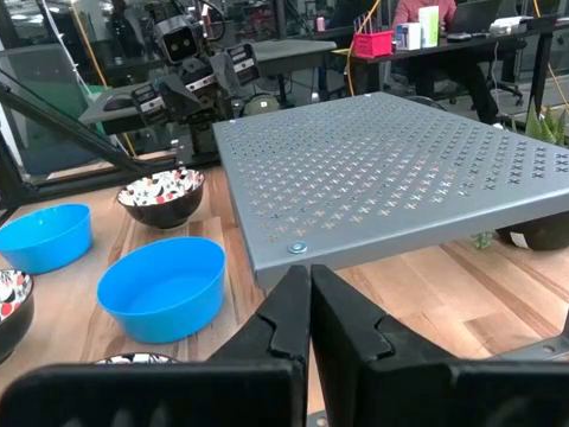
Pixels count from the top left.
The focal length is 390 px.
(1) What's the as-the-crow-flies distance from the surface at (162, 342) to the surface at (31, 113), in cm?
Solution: 53.7 centimeters
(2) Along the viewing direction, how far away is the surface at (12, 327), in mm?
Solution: 327 millimeters
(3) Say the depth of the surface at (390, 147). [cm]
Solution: 30.6 centimeters
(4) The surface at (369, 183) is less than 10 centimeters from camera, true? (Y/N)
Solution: N
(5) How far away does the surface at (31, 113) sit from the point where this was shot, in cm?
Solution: 64.8 centimeters
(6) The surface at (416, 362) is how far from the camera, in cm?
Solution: 5.7 centimeters
